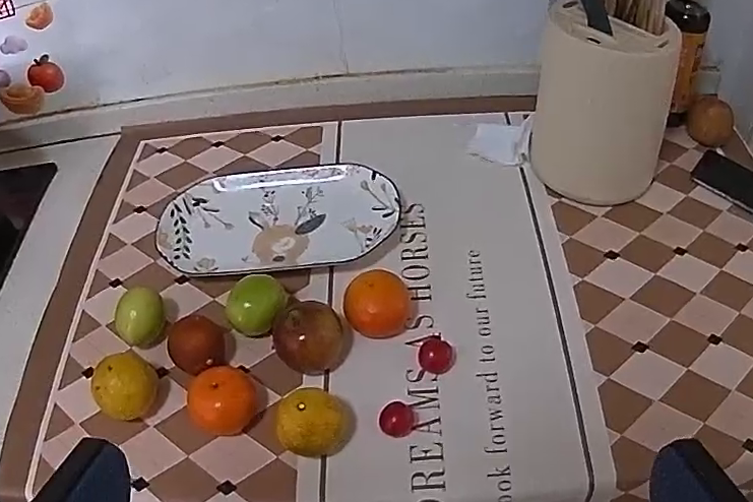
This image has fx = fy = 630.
- Is the orange located at <379, 300> less likely than the oval plate located at <317, 217> to fit entirely within the robot hand?
- No
- Which would use up more space in a suitcase: the oval plate located at <317, 217> or the orange located at <379, 300>?
- The oval plate
